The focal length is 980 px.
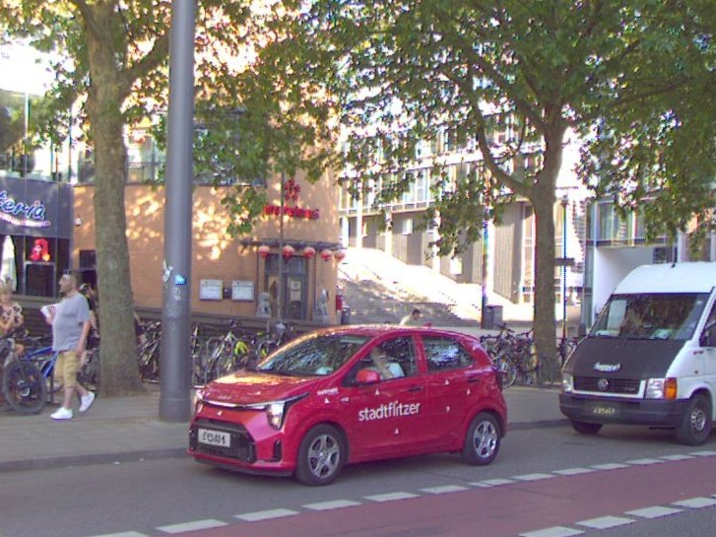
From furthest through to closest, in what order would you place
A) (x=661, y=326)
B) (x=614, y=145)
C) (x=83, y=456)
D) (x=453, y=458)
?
1. (x=614, y=145)
2. (x=661, y=326)
3. (x=453, y=458)
4. (x=83, y=456)

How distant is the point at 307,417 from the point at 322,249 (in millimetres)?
34511

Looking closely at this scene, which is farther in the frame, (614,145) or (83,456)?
(614,145)

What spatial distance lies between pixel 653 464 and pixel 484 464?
72.6 inches

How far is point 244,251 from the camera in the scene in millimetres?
42570

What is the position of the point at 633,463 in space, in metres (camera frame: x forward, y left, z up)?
(10.73, -2.98, -2.04)

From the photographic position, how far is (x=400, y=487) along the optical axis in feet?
28.8

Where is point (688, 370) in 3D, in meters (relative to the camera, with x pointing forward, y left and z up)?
(13.08, -4.31, -1.30)

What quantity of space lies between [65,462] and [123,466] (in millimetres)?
669

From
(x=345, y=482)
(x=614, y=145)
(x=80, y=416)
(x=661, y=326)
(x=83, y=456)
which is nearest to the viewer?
(x=345, y=482)

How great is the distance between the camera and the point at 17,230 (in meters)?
41.7

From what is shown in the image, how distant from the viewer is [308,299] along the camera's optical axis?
1754 inches

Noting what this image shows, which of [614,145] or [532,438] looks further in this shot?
[614,145]

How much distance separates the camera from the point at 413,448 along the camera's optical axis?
9946mm

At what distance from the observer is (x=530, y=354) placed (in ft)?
70.7

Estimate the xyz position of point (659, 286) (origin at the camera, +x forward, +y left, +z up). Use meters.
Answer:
(14.28, -4.28, -0.26)

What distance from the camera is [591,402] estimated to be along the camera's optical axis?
1331 cm

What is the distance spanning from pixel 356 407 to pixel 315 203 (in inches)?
1413

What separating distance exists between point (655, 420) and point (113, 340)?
841cm

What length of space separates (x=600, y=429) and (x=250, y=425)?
7.15 m

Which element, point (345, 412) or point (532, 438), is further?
point (532, 438)

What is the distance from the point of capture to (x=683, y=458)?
1127cm

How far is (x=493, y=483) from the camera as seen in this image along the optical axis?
9.19 meters
